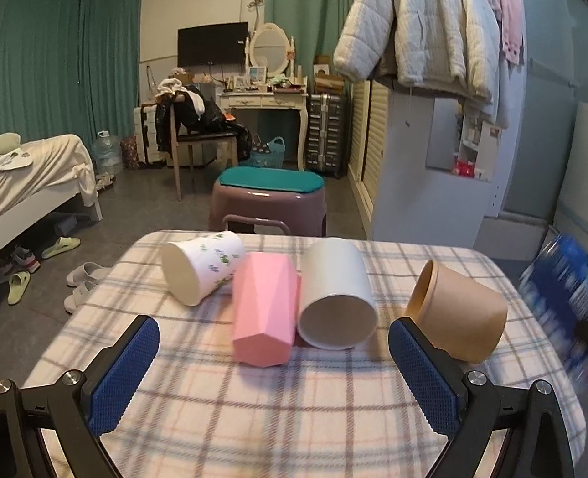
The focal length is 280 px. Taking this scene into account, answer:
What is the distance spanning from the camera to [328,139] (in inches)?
87.40

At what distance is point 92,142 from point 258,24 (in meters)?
2.51

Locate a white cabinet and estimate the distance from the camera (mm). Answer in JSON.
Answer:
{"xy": [425, 172], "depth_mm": 1147}

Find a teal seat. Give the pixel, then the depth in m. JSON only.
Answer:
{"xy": [270, 180], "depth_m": 0.797}

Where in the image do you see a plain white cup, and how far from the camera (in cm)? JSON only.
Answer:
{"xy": [335, 291], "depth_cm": 22.1}

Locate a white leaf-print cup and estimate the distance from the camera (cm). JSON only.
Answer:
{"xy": [200, 266], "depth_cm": 26.4}

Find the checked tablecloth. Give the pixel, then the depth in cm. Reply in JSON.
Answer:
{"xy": [283, 428], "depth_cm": 17.8}

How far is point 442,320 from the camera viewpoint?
204mm

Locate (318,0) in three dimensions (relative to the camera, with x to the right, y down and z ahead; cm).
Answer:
(28.0, -217.5, 187.0)

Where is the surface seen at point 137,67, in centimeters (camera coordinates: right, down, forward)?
(-170.5, -193.3, 233.9)

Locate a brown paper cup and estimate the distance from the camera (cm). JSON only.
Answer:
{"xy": [456, 310], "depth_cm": 20.2}

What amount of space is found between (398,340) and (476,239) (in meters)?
1.55

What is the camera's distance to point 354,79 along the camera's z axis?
810 mm

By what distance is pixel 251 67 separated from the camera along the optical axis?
221.7 cm

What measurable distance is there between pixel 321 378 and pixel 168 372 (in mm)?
134

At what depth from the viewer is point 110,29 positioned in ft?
6.81

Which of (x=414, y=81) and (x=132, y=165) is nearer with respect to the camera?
(x=414, y=81)

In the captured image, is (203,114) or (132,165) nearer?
(203,114)

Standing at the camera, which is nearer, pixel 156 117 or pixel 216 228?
pixel 216 228

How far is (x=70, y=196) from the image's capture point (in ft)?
4.00

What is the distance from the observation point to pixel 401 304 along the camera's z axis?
1.005ft

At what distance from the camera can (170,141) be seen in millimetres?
1656

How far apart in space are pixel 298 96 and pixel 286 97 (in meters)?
0.10
